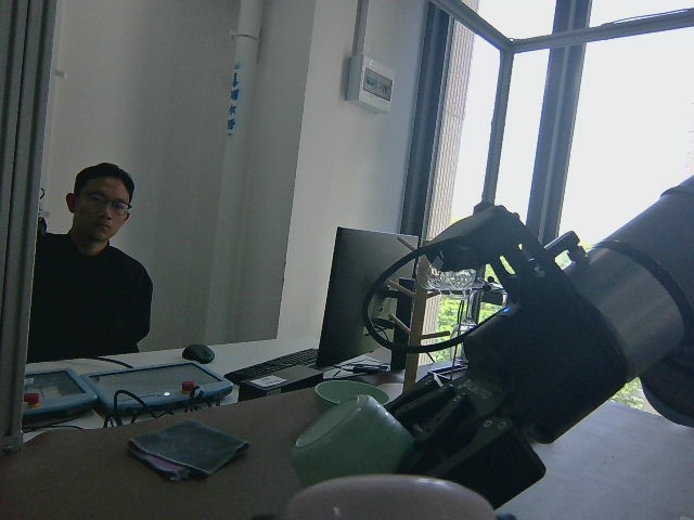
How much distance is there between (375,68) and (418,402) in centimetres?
283.1

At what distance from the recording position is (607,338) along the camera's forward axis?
0.275 metres

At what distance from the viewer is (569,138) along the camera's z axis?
2.769 meters

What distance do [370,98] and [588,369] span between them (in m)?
2.795

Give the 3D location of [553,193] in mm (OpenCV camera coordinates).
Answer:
(1131, -383, 2772)

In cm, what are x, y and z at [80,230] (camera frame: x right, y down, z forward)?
(-90.9, -11.2, 171.9)

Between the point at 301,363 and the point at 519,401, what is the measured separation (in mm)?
1279

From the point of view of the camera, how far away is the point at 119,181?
1758mm

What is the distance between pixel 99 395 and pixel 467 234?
103.0 cm

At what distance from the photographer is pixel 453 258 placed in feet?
1.031

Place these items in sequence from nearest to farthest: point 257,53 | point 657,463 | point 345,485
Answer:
point 345,485, point 657,463, point 257,53

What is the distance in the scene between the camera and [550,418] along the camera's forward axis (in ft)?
0.907

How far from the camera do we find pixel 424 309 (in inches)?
41.17

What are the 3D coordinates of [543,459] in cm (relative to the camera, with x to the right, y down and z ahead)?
(32.8, 33.0, 84.3)

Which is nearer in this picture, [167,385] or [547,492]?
[547,492]

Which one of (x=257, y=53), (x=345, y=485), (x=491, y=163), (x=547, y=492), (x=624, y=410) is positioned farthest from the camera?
(x=257, y=53)

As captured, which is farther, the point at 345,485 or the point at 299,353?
the point at 299,353

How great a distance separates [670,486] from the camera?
793 millimetres

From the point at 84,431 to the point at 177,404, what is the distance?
0.391m

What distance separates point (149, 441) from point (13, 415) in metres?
0.174

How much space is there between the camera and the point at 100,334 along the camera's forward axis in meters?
1.702

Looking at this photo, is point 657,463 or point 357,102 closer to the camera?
point 657,463

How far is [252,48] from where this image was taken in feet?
9.011
